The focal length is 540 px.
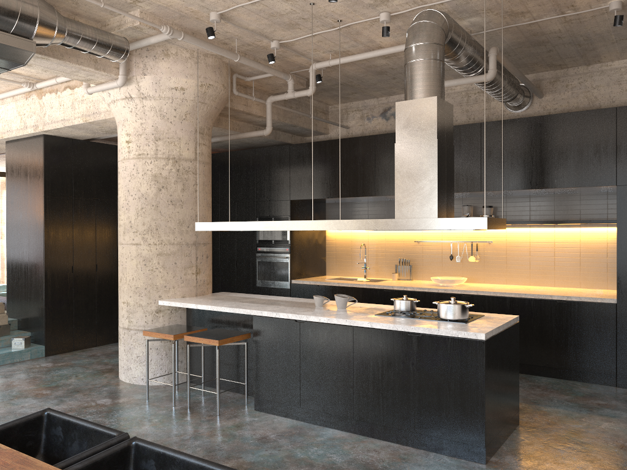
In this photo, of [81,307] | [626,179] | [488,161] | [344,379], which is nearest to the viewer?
[344,379]

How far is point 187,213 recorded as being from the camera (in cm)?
610

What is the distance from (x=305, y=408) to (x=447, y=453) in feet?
4.24

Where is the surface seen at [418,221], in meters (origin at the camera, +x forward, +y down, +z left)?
(4.41, -0.11, -0.85)

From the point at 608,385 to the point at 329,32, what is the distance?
4.85 m

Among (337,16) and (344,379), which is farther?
(337,16)

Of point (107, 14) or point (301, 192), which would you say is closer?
point (107, 14)

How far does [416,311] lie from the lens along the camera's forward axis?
16.3ft

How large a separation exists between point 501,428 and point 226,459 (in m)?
2.14

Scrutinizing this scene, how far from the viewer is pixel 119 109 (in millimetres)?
6060

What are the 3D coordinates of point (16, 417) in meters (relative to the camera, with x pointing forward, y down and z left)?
(4.96, 1.66, 2.71)

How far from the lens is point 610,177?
19.3 feet

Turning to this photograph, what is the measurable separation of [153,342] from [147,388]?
0.64m

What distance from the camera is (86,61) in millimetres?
5370

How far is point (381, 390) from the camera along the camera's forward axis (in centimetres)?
436

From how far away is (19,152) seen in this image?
7.67 metres

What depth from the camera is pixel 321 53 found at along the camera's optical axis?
253 inches

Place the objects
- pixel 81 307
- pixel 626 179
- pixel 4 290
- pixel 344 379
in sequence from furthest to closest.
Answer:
pixel 4 290 > pixel 81 307 > pixel 626 179 > pixel 344 379

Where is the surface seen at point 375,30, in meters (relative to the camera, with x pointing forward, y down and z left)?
(5.68, -2.14, -0.65)

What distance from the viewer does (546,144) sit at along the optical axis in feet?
20.4

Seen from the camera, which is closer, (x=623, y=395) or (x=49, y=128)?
(x=623, y=395)

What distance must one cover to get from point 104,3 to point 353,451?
4.48m

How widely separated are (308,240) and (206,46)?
3.88 metres
